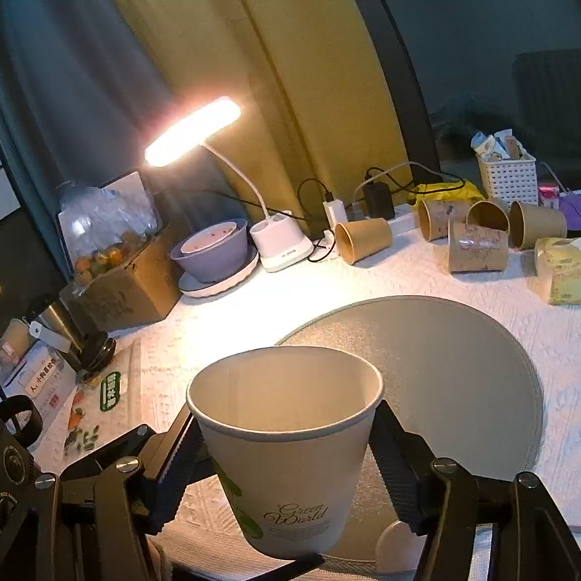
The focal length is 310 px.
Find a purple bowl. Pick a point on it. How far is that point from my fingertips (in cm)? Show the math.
Where the fingertips would meet: pixel (289, 407), depth ≈ 12.9 cm
Purple bowl: pixel (210, 264), depth ≈ 55.2 cm
Forward = object depth - fingertip depth = 55.2 - 12.9 = 42.3 cm
Right of the fingertips ≈ -14.5 cm
Down from the fingertips ≈ -14.7 cm
Total distance = √(forward² + right² + down²) = √(42.3² + (-14.5)² + (-14.7)²) = 47.1 cm
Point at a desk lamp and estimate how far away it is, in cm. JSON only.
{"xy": [282, 244], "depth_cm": 57.9}
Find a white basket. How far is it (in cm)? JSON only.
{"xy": [510, 180], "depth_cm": 36.4}
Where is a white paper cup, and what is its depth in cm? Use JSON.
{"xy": [285, 416], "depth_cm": 14.4}
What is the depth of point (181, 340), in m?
0.484
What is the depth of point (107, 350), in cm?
50.6
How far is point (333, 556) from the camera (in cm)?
17.3
